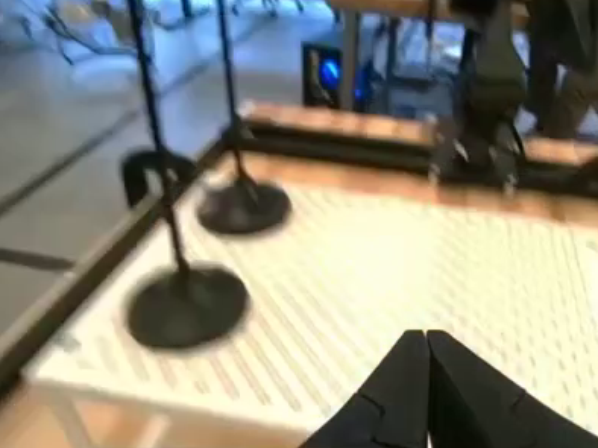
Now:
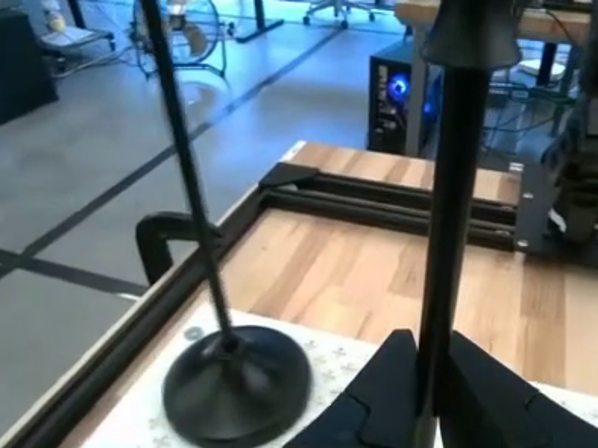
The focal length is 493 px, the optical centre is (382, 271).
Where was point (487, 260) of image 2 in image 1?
[409, 182]
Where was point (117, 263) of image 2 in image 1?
[59, 243]
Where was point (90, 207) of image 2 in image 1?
[22, 192]
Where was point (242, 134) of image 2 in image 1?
[177, 119]
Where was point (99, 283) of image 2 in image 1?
[42, 263]
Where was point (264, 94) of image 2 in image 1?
[197, 81]
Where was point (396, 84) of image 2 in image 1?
[328, 68]
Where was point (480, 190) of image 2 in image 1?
[403, 135]
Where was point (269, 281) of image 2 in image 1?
hidden
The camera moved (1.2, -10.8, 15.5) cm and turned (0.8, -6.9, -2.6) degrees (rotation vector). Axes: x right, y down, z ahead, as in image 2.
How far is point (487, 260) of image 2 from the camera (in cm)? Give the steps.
Match in image 1: (409, 182)
Lens distortion: small
Without the rotation = (409, 182) rotated by (-0.8, 6.9, 2.6) degrees = (473, 191)
Parallax in y = 191 - 260 = -69 px
Pixels from centre = 191 - 271 = -80 px
Depth = (focal length * move down - pixels from centre * move ahead) / parallax = (493 * (-10.8) - (-80) * 15.5) / (-69) = (-5324.4 - (-1240)) / (-69) = -4084.4 / (-69) = 59.2 cm
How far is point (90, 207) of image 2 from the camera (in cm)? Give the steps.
Match in image 1: (22, 192)
Lens distortion: small
Without the rotation = (22, 192) rotated by (-0.8, 6.9, 2.6) degrees = (110, 191)
Parallax in x = 110 - 90 = 20 px
Pixels from centre = 110 - 382 = -272 px
Depth = (focal length * move right - pixels from centre * move ahead) / parallax = (493 * 1.2 - (-272) * 15.5) / 20 = (591.6 - (-4216)) / 20 = 4807.6 / 20 = 240.4 cm
